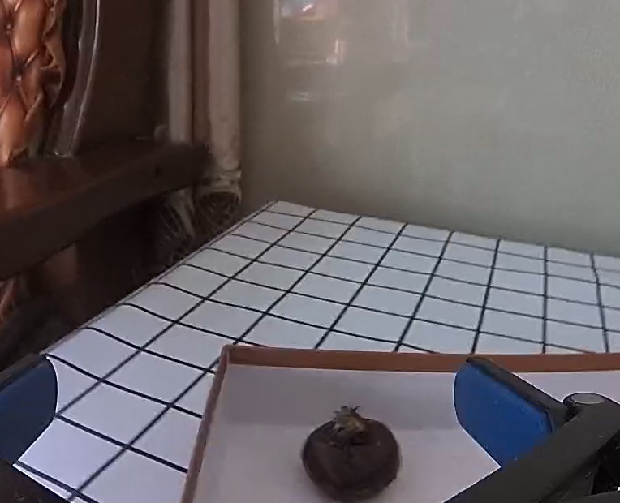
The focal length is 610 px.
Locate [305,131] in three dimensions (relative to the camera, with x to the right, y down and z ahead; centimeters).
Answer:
(-0.4, -13.4, 66.7)

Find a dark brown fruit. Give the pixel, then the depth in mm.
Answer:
(350,450), 252 mm

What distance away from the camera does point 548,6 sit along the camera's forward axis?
53.2 centimetres

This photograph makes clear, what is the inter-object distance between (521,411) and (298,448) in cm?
19.2

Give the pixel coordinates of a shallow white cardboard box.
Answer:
(502, 357)

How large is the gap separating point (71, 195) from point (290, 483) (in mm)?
284

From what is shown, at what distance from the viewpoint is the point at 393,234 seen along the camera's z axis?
22.99 inches

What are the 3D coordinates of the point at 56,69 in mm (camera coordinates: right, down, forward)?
(-233, -167, 508)

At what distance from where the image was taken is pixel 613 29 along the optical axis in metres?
0.51

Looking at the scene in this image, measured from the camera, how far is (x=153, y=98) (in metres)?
0.64

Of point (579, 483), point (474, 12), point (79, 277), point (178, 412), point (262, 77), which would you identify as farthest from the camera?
point (262, 77)

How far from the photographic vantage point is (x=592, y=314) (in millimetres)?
438

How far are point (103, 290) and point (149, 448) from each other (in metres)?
0.29

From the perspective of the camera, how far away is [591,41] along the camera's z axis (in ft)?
1.73

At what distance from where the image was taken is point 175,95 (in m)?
0.63

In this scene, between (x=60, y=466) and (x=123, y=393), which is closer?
(x=60, y=466)

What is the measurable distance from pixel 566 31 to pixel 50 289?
1.818ft

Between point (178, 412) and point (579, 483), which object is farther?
point (178, 412)

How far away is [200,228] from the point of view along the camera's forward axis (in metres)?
0.69
